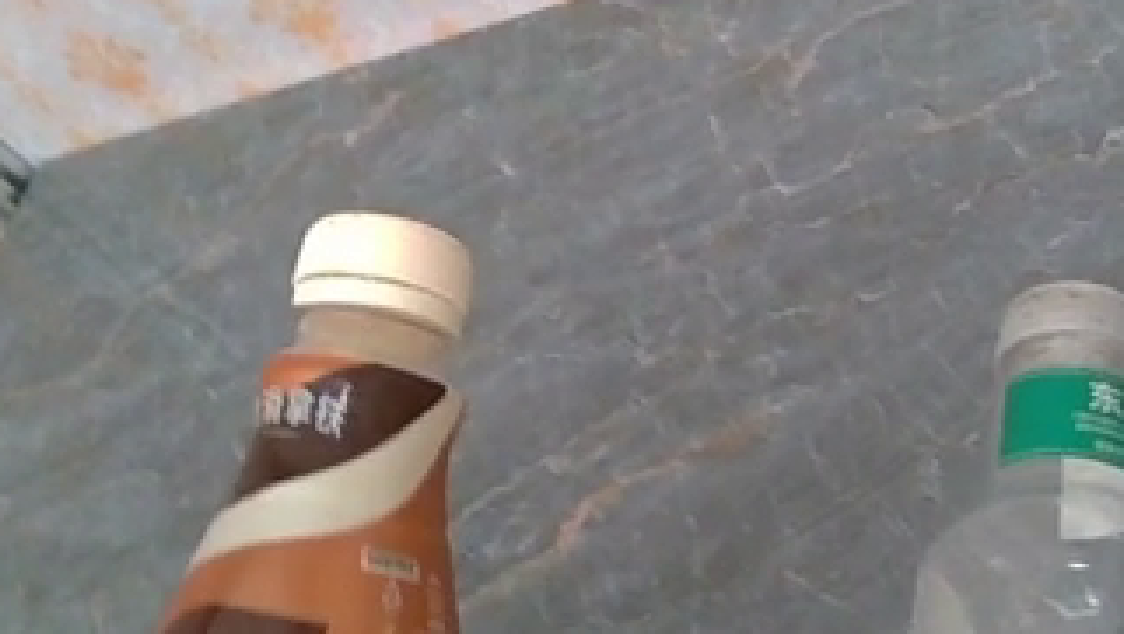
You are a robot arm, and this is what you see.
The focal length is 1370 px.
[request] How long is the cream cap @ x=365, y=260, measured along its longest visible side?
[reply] Maybe 3.2cm.
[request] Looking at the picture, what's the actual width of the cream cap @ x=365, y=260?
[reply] I'd estimate 1.8cm.
